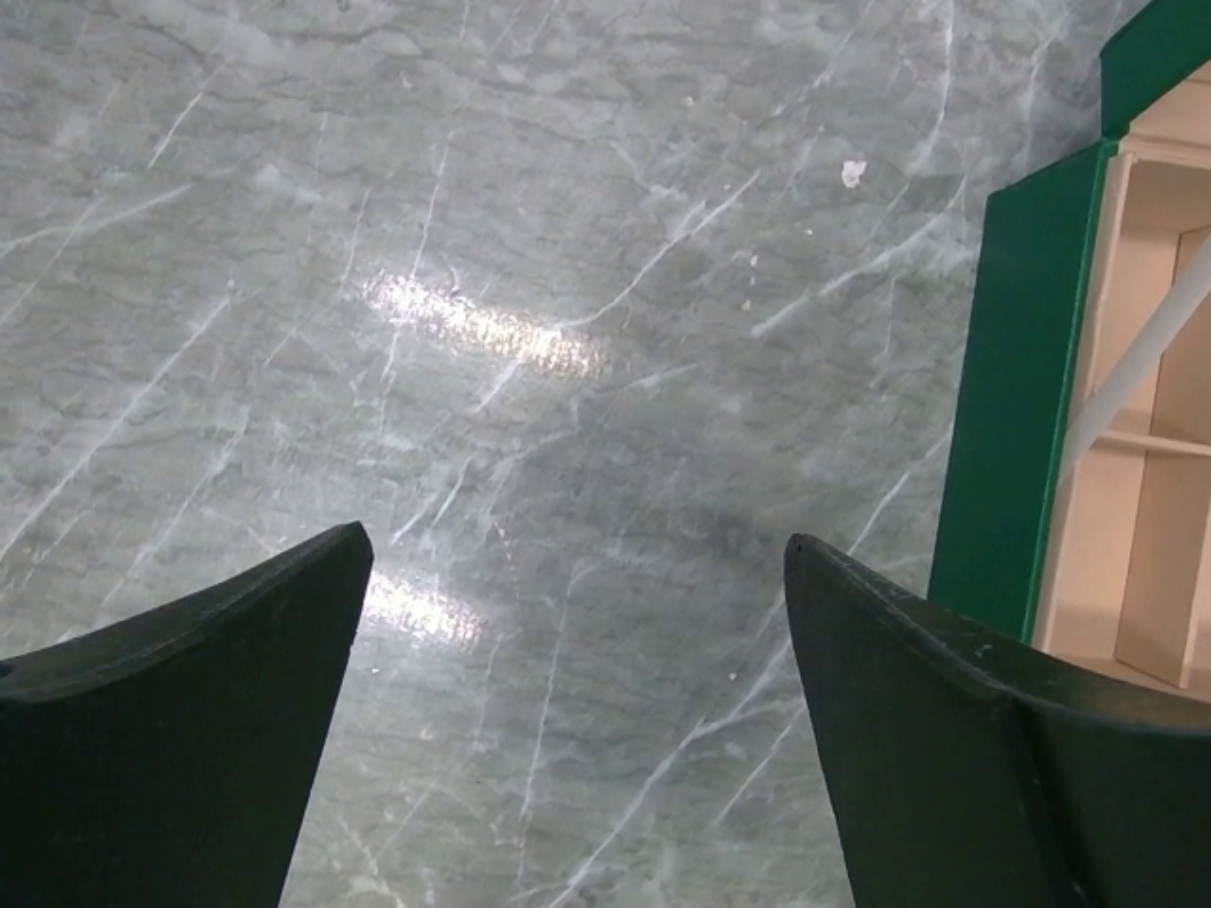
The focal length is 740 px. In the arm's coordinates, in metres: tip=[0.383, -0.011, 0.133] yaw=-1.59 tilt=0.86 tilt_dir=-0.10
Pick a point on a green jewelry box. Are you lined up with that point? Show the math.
Green jewelry box: pixel (1083, 557)
Going straight down, the gripper lands at: (559, 499)
Offset right in the image ≈ 0.198 m
Offset up in the image ≈ -0.021 m
Image right, in the arm's axes = (cos(yaw), sin(yaw)) = (cos(-1.59), sin(-1.59)) = (-0.019, -1.000)
Image up, in the arm's axes = (-sin(yaw), cos(yaw)) = (1.000, -0.019)
Move = offset right * image right + offset up * image up = 0.198 * (-0.019, -1.000) + (-0.021) * (1.000, -0.019) = (-0.025, -0.198) m
New position = tip + move = (0.383, -0.011) + (-0.025, -0.198) = (0.358, -0.209) m
Distance to move = sqrt((-0.025)^2 + (-0.198)^2) = 0.200 m
Lined up (within 0.02 m)? 0.200 >= 0.02, so no
